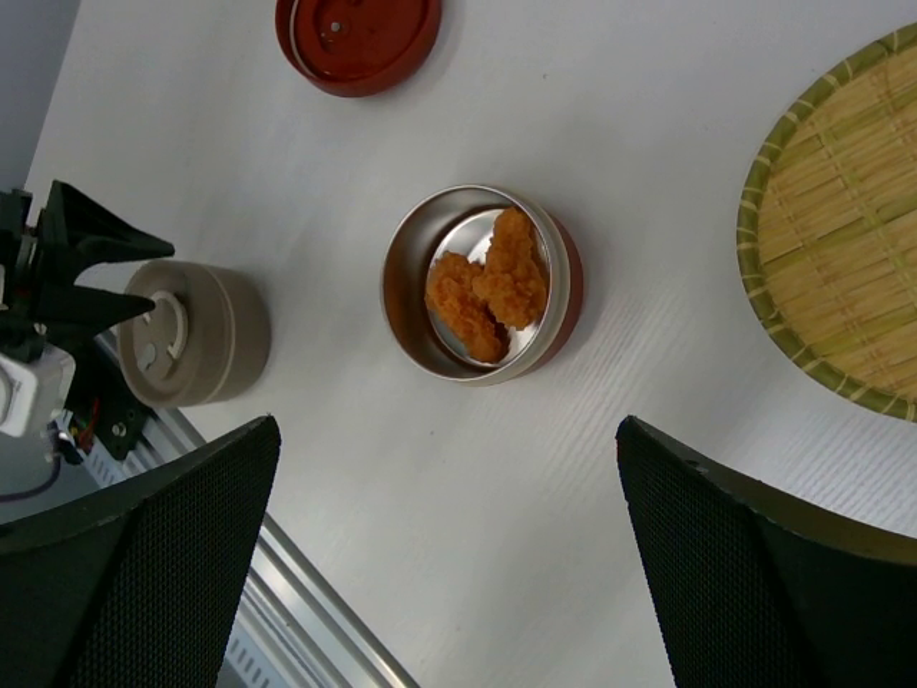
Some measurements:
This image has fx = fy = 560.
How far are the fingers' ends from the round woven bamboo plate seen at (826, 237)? roughly 22.8 cm
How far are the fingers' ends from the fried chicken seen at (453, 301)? roughly 18.5 cm
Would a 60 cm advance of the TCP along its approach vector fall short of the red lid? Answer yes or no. no
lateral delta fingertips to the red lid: left by 6.7 cm
